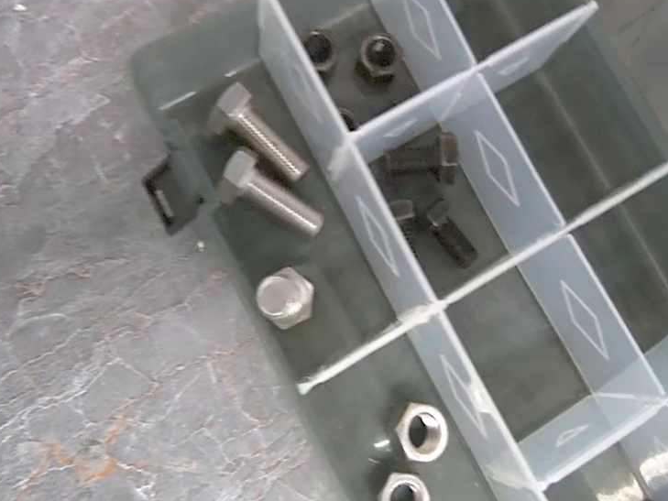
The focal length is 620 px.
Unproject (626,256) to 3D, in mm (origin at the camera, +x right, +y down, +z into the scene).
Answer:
(143, 3, 318)

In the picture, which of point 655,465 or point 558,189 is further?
point 558,189

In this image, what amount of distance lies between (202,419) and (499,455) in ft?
0.419

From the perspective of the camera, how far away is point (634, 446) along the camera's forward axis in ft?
0.949

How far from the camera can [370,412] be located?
0.285 m

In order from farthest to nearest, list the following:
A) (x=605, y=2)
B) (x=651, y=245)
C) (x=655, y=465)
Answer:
1. (x=605, y=2)
2. (x=651, y=245)
3. (x=655, y=465)

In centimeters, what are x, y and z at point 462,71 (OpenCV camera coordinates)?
(5.4, -7.2, 27.3)

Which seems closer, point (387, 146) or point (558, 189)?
point (387, 146)

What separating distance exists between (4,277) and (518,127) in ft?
0.846

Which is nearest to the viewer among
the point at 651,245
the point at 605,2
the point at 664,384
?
the point at 664,384

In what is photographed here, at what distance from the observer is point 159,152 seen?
292mm

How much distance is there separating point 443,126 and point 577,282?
0.092m

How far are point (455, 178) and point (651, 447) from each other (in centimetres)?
14.0

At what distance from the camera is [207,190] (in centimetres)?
25.2

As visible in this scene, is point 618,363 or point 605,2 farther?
point 605,2

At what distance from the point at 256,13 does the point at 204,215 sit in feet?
0.280

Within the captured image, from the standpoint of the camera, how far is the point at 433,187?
30.5cm

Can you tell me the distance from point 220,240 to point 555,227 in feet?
0.462

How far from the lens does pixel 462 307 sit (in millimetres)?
300

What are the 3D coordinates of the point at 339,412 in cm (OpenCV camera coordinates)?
(0.2, 7.0, 28.2)

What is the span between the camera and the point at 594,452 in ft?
0.771

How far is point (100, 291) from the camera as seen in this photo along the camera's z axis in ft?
0.905

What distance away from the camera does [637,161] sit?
29.7cm
